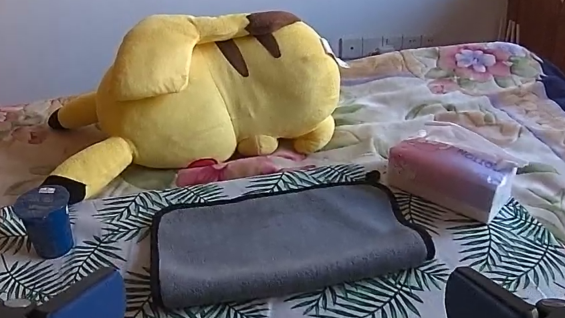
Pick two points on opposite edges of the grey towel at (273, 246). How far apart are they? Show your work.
Actual span ≈ 29.2 cm
Edge pixels: (150, 264), (413, 226)
Span in the image = √((413 - 150)² + (264 - 226)²) = 266 px
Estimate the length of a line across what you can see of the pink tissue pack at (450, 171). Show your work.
Actual span ≈ 8.0 cm
Edge pixels: (441, 206), (458, 146)
Span in the image = √((458 - 441)² + (206 - 146)²) = 62 px
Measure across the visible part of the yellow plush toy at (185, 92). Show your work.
Actual span ≈ 23.2 cm
Edge pixels: (169, 14), (200, 164)
Span in the image = √((200 - 169)² + (164 - 14)²) = 153 px
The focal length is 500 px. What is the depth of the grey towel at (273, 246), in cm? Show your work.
Distance = focal length × actual span / span in the image = 500 × 29.2 / 266 = 54.9 cm
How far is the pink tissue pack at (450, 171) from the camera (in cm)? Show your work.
Distance = focal length × actual span / span in the image = 500 × 8.0 / 62 = 64.5 cm
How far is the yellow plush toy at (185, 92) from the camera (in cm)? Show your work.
Distance = focal length × actual span / span in the image = 500 × 23.2 / 153 = 75.8 cm
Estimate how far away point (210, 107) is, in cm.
73.0
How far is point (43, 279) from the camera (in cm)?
49.7
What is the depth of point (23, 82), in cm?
164.4
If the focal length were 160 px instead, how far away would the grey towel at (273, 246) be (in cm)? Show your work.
Distance = focal length × actual span / span in the image = 160 × 29.2 / 266 = 17.6 cm
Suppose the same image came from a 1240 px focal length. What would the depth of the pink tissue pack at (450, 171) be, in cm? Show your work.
Distance = focal length × actual span / span in the image = 1240 × 8.0 / 62 = 160.0 cm
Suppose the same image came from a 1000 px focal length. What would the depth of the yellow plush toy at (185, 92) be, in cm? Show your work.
Distance = focal length × actual span / span in the image = 1000 × 23.2 / 153 = 151.6 cm
